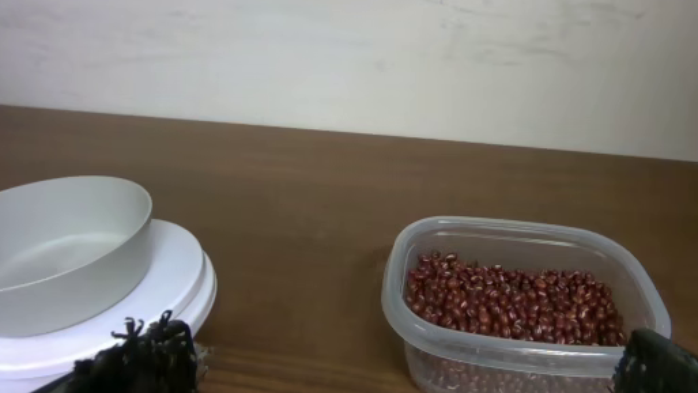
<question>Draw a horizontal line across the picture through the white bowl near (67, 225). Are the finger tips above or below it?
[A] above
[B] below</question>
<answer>[B] below</answer>
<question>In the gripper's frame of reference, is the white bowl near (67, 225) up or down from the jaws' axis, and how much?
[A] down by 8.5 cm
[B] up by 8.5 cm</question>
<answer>[A] down by 8.5 cm</answer>
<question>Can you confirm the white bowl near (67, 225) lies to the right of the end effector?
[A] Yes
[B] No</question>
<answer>[B] No</answer>
